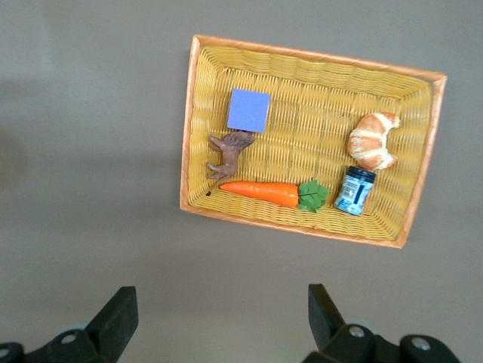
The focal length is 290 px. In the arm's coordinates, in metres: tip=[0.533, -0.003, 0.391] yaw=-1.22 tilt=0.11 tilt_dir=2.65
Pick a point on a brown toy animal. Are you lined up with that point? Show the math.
Brown toy animal: pixel (235, 141)
Spot straight below the gripper: (253, 175)
Gap right in the image ~ -0.028 m
Gap up in the image ~ 0.063 m
Image right, in the arm's axes = (cos(yaw), sin(yaw)) = (cos(-1.22), sin(-1.22)) = (0.344, -0.939)
Image up, in the arm's axes = (-sin(yaw), cos(yaw)) = (0.939, 0.344)
Move = gap right * image right + gap up * image up = -0.028 * (0.344, -0.939) + 0.063 * (0.939, 0.344) = (0.050, 0.048) m
Target = tip + move = (0.533, -0.003) + (0.050, 0.048) = (0.583, 0.045) m
Distance to move = sqrt(0.050**2 + 0.048**2) = 0.069 m
Lined up (within 0.02 m)? 0.069 >= 0.02, so no
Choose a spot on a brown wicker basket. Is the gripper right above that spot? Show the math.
Brown wicker basket: pixel (321, 92)
Spot straight below the gripper: (253, 175)
Gap right in the image ~ 0.119 m
Gap up in the image ~ 0.146 m
Image right, in the arm's axes = (cos(yaw), sin(yaw)) = (cos(-1.22), sin(-1.22)) = (0.344, -0.939)
Image up, in the arm's axes = (-sin(yaw), cos(yaw)) = (0.939, 0.344)
Move = gap right * image right + gap up * image up = 0.119 * (0.344, -0.939) + 0.146 * (0.939, 0.344) = (0.178, -0.062) m
Target = tip + move = (0.533, -0.003) + (0.178, -0.062) = (0.711, -0.065) m
Distance to move = sqrt(0.178**2 + (-0.062)**2) = 0.188 m
Lined up (within 0.02 m)? 0.188 >= 0.02, so no
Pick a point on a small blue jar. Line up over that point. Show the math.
Small blue jar: pixel (358, 184)
Spot straight below the gripper: (253, 175)
Gap right in the image ~ 0.180 m
Gap up in the image ~ -0.009 m
Image right, in the arm's axes = (cos(yaw), sin(yaw)) = (cos(-1.22), sin(-1.22)) = (0.344, -0.939)
Image up, in the arm's axes = (-sin(yaw), cos(yaw)) = (0.939, 0.344)
Move = gap right * image right + gap up * image up = 0.180 * (0.344, -0.939) + (-0.009) * (0.939, 0.344) = (0.053, -0.172) m
Target = tip + move = (0.533, -0.003) + (0.053, -0.172) = (0.586, -0.175) m
Distance to move = sqrt(0.053**2 + (-0.172)**2) = 0.180 m
Lined up to begin with (within 0.02 m)? 0.180 >= 0.02, so no
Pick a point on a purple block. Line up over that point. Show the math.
Purple block: pixel (249, 105)
Spot straight below the gripper: (253, 175)
Gap right in the image ~ -0.002 m
Gap up in the image ~ 0.121 m
Image right, in the arm's axes = (cos(yaw), sin(yaw)) = (cos(-1.22), sin(-1.22)) = (0.344, -0.939)
Image up, in the arm's axes = (-sin(yaw), cos(yaw)) = (0.939, 0.344)
Move = gap right * image right + gap up * image up = -0.002 * (0.344, -0.939) + 0.121 * (0.939, 0.344) = (0.113, 0.044) m
Target = tip + move = (0.533, -0.003) + (0.113, 0.044) = (0.646, 0.041) m
Distance to move = sqrt(0.113**2 + 0.044**2) = 0.121 m
Lined up to begin with (within 0.02 m)? 0.121 >= 0.02, so no
